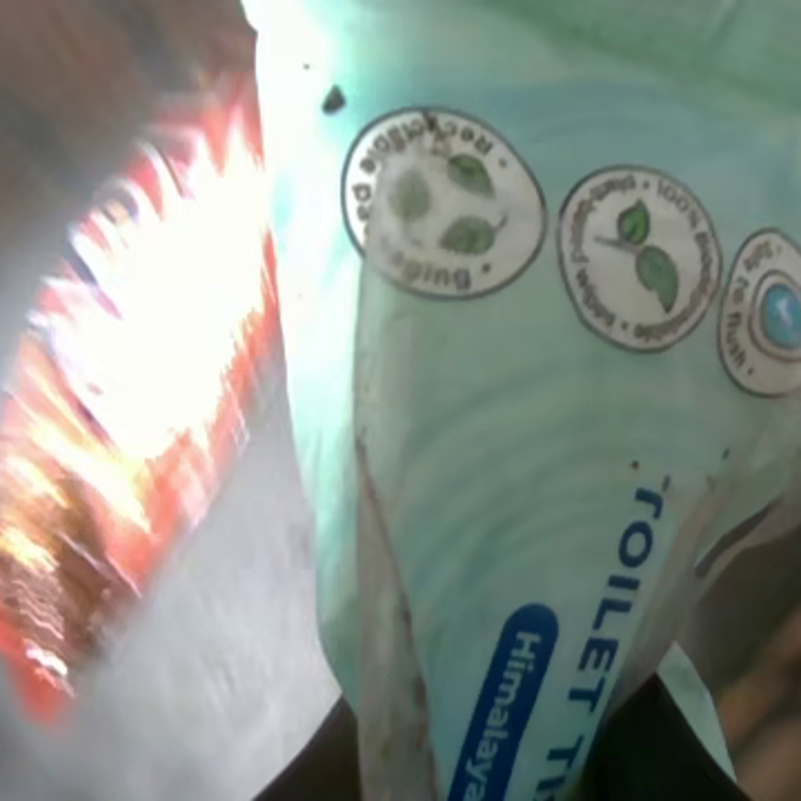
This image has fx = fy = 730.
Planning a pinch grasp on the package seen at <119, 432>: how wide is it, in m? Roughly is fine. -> about 0.06 metres
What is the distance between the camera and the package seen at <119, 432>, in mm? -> about 199 millimetres
